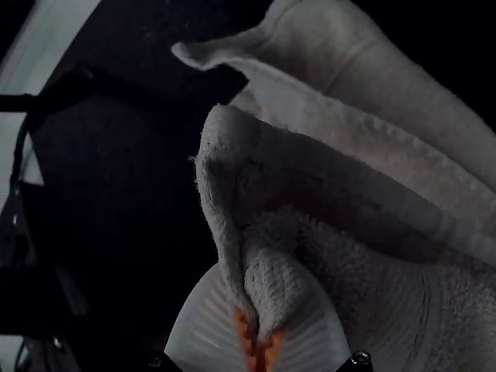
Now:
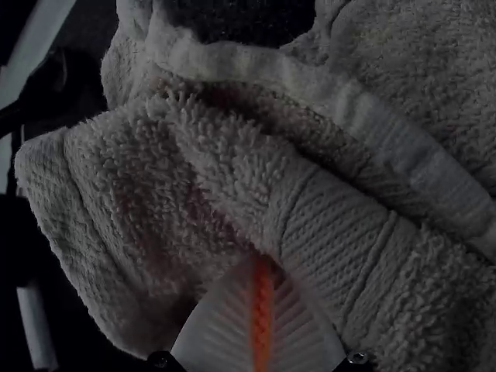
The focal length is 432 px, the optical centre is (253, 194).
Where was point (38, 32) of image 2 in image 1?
[24, 65]
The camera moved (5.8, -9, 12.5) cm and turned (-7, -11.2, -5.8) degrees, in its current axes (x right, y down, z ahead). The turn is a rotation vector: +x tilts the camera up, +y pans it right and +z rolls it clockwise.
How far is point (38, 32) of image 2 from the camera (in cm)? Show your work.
In image 1: (24, 65)
Lens distortion: too large to triangulate
Estimated depth ≈ 45.4 cm
